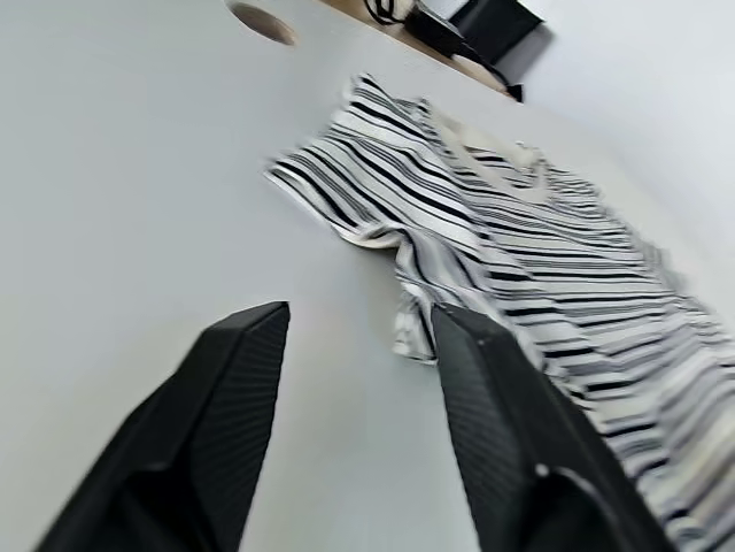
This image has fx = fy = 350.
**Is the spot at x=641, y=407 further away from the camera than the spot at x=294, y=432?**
yes

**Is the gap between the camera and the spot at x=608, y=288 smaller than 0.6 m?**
yes

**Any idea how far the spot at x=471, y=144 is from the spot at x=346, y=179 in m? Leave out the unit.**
0.177

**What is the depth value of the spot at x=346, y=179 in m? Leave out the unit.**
0.179

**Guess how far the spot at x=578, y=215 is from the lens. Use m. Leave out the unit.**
0.344

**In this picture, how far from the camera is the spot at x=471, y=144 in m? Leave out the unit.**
0.305

